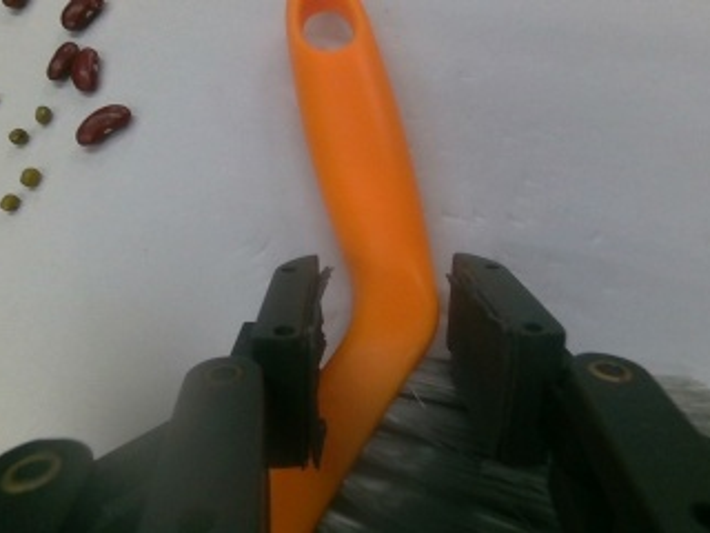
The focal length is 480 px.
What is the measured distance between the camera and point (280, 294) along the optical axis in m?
0.081

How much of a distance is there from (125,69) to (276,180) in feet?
0.215

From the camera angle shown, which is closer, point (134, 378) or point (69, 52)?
point (134, 378)

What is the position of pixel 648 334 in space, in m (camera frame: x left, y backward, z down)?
(-0.069, -0.114, 0.016)

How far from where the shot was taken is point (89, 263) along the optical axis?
0.426 ft

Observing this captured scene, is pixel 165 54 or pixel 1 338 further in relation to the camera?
pixel 165 54

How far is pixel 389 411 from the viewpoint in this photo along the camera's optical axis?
11.2 centimetres

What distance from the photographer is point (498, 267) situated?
3.45 inches

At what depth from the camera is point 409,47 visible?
5.70 inches

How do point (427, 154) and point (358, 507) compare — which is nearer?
point (358, 507)

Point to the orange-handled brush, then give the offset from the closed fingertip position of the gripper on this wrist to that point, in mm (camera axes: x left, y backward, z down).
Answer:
(362,200), offset (4, 15, -19)

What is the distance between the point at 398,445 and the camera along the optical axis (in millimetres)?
110

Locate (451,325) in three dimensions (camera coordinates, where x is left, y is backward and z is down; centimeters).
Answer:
(-1.8, -9.1, 1.1)

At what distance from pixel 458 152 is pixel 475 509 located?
0.089 m

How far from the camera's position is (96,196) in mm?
136

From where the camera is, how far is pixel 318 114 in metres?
0.104

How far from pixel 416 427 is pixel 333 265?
1.74 inches
